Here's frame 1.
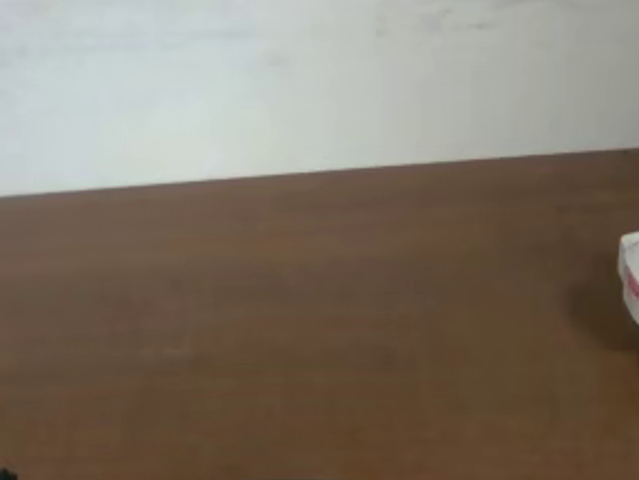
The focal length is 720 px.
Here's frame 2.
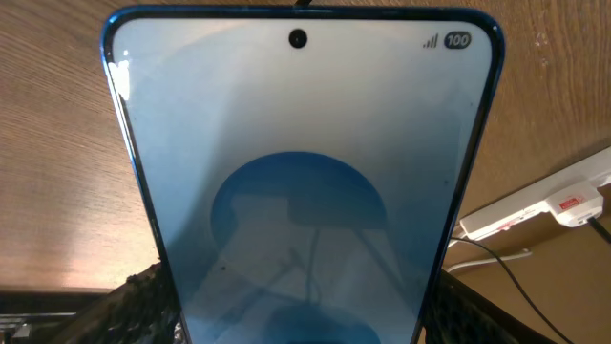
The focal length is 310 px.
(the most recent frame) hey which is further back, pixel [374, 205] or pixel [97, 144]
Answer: pixel [97, 144]
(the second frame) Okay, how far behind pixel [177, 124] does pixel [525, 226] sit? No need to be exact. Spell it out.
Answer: forty-nine centimetres
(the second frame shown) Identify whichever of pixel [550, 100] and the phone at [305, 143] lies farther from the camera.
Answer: pixel [550, 100]
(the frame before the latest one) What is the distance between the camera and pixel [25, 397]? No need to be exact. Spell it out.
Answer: forty-one centimetres
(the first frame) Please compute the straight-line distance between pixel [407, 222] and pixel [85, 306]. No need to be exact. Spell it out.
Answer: twenty-three centimetres
